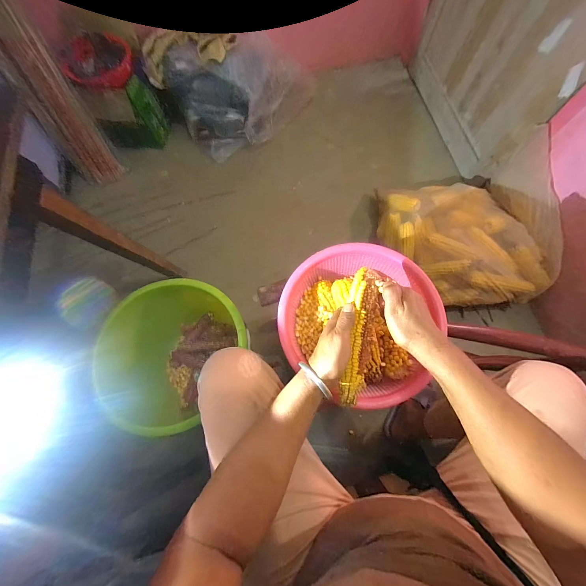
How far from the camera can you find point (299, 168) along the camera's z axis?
1141mm

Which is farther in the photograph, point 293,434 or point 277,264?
point 277,264

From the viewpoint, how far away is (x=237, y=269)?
1013 mm

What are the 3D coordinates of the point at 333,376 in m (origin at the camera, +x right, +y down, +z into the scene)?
(0.052, 0.107, 0.330)

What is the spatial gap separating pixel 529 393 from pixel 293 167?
1.098 m

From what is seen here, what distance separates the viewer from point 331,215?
1.092 metres

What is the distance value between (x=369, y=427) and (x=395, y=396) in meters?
0.483

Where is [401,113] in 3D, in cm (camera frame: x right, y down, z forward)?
(52.3, -86.5, 122.8)

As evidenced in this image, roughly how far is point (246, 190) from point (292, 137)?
0.349m

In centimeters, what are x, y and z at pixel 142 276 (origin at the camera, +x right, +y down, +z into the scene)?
(-61.3, -6.7, 103.9)

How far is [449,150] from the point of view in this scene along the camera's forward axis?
3.758ft

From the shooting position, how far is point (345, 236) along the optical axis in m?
1.057

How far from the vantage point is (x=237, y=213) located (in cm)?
107.4

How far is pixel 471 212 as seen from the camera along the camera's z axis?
2.812ft

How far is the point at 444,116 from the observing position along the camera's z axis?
1.136 metres

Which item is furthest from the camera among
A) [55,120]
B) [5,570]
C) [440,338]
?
[55,120]

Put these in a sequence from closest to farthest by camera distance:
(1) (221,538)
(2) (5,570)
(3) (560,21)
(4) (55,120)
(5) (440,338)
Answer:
(1) (221,538)
(5) (440,338)
(2) (5,570)
(3) (560,21)
(4) (55,120)

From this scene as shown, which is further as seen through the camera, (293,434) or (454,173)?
(454,173)

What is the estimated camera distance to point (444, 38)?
3.398 ft

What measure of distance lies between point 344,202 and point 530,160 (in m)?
0.596

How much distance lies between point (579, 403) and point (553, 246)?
0.604 m

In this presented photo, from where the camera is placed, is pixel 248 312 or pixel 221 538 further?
pixel 248 312

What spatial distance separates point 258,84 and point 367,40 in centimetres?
71.3
